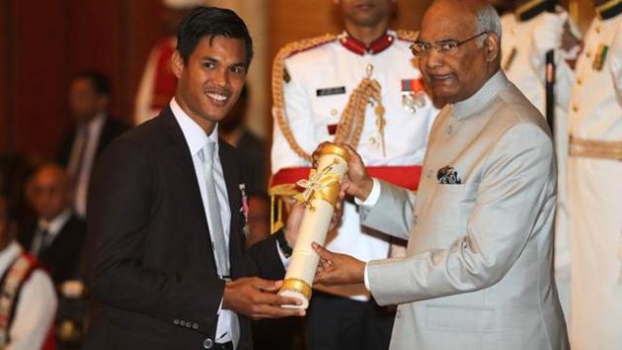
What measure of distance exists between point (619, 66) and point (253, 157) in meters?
4.78

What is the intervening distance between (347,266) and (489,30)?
840 mm

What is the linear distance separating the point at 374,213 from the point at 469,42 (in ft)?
2.87

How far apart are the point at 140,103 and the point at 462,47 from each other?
709cm

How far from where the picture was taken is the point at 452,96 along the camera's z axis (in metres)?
7.41

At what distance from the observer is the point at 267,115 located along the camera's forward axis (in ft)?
49.9

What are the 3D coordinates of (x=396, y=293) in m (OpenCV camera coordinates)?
(0.26, 0.35, 7.23)

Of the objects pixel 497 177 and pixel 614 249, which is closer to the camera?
pixel 497 177

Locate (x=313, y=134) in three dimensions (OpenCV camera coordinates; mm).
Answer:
(9, -154, 9233)

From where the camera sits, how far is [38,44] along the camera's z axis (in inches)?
700

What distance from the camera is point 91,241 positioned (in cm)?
716

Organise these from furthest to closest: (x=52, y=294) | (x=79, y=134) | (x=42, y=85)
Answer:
(x=42, y=85)
(x=79, y=134)
(x=52, y=294)

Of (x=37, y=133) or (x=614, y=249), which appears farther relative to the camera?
(x=37, y=133)

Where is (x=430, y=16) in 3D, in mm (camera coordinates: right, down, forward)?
(367, -484, 7352)

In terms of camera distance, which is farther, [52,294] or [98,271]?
[52,294]

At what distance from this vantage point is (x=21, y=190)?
14101mm

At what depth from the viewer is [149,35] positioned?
678 inches

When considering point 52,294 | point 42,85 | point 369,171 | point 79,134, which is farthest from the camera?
point 42,85

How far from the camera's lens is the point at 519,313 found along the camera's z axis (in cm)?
711

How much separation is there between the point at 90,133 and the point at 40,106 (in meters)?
2.92

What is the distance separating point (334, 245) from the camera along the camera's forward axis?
9084mm

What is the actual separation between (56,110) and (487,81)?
10811 millimetres

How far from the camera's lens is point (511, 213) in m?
6.95
